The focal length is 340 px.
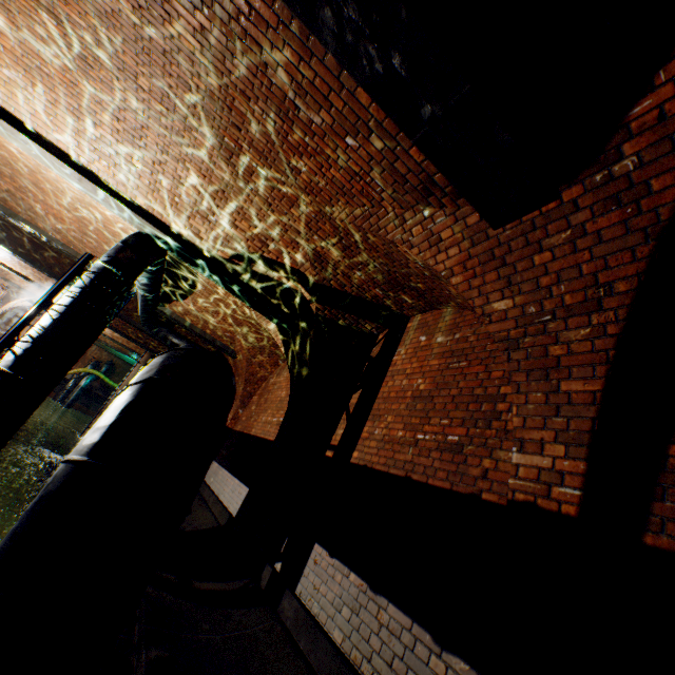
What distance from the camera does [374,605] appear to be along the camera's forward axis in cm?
302

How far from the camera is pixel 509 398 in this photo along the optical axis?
124 inches

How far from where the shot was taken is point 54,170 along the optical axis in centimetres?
561

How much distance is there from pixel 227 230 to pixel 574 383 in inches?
201

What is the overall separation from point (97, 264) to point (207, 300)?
3.67 metres

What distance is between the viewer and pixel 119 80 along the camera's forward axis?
4023 millimetres

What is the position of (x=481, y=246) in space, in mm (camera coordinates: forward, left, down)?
(3113, -1328, -842)

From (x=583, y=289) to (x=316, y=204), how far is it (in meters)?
3.09

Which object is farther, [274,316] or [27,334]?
[274,316]

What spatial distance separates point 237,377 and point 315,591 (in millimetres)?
8526

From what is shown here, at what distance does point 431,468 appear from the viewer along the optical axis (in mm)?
3402

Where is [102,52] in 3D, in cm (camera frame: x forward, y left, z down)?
(379, 263, -320)

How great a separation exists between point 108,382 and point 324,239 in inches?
1350

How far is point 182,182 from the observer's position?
5031 mm

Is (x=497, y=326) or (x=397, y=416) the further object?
(x=397, y=416)

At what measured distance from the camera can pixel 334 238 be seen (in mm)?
4750

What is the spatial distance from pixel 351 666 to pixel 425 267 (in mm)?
3860

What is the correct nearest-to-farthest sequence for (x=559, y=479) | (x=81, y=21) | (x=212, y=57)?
1. (x=559, y=479)
2. (x=212, y=57)
3. (x=81, y=21)

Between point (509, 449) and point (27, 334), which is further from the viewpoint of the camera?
point (27, 334)

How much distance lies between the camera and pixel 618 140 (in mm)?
2154

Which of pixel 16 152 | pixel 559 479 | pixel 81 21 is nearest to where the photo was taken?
pixel 559 479

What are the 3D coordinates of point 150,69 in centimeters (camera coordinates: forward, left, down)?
(370, 205, -294)

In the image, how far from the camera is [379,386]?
16.8ft
